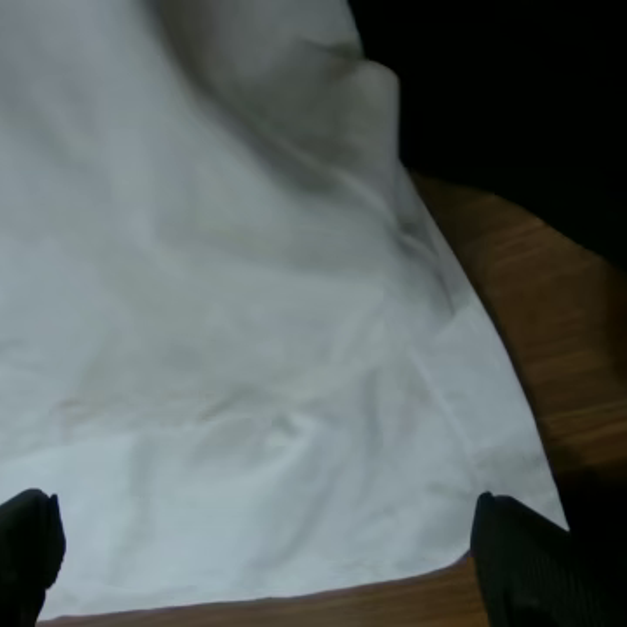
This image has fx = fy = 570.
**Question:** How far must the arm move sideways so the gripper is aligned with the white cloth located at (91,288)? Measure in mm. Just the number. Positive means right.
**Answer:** -59

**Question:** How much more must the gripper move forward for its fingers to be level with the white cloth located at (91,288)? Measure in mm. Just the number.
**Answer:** 101

